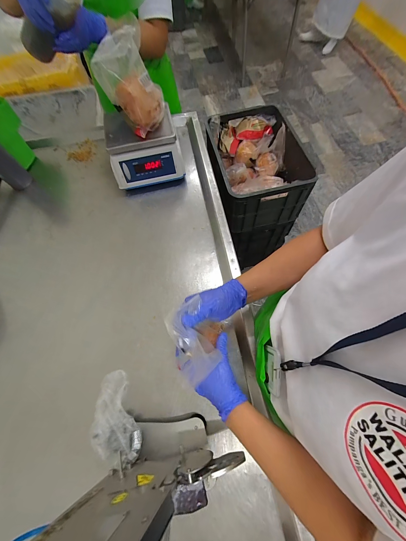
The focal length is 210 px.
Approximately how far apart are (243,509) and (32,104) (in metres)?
2.097

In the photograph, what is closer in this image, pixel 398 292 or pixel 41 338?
pixel 398 292

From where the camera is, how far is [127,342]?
542 mm

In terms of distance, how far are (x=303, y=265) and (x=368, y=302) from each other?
0.190 metres

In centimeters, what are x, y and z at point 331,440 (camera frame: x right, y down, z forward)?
(12.2, 16.2, 20.3)

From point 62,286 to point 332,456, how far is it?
698mm

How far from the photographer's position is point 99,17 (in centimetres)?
62.6

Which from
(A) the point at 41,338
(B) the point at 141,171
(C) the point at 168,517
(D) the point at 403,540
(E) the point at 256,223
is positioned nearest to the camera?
(D) the point at 403,540

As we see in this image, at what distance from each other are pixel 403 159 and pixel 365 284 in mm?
143

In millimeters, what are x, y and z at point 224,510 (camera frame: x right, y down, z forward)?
(41, 458, 406)

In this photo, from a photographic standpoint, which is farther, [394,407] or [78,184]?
[78,184]

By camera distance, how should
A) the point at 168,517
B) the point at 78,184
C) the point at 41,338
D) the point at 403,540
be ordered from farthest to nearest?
the point at 78,184 > the point at 41,338 > the point at 168,517 > the point at 403,540

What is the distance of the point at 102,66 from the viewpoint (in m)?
0.518

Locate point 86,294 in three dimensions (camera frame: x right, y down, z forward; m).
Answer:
(-0.336, 0.070, 0.616)

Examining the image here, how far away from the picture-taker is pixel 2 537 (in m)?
0.392

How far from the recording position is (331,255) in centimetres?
27.6

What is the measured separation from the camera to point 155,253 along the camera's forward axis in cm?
65.4

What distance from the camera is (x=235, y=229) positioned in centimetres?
98.5

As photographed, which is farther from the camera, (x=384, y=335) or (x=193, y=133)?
(x=193, y=133)

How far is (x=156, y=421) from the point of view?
0.472 meters

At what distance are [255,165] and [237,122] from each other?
212 mm

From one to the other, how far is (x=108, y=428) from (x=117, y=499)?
0.520 ft

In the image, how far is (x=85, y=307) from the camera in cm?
60.6
